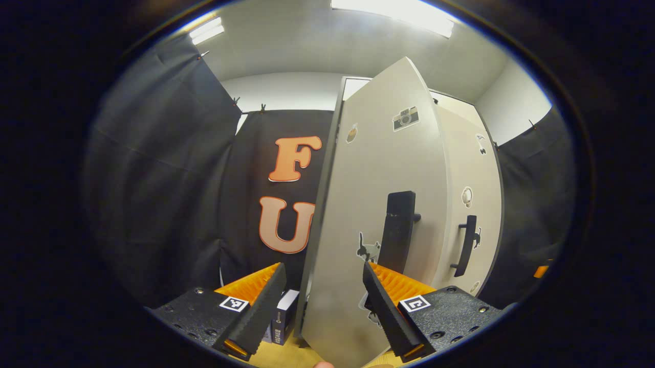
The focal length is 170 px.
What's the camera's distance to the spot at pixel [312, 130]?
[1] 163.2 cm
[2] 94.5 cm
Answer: 2
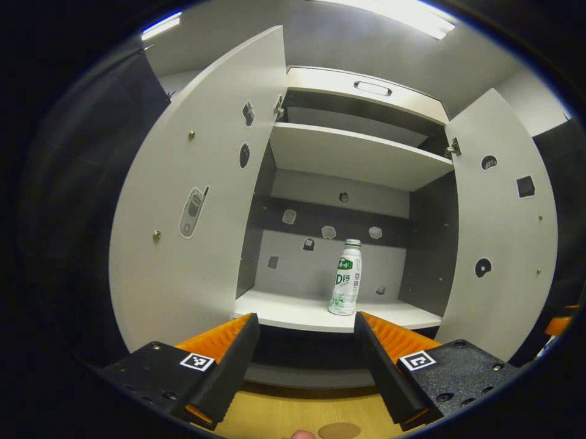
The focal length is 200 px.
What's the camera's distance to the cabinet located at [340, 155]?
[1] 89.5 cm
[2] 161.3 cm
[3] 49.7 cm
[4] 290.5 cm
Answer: 3
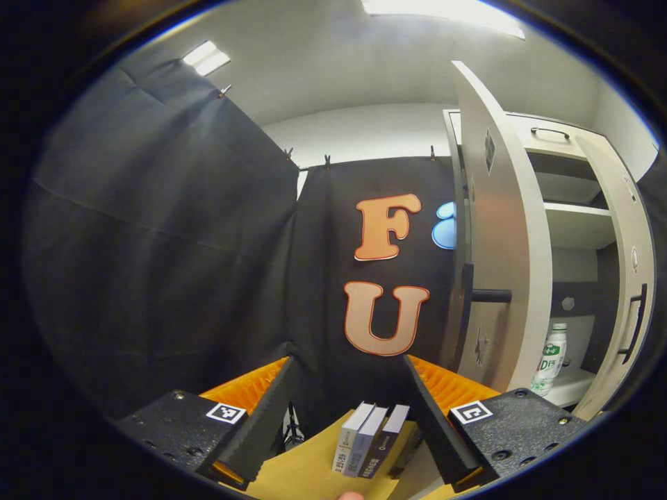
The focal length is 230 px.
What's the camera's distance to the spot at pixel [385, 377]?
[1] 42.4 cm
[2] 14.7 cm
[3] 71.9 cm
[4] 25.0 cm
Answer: 3
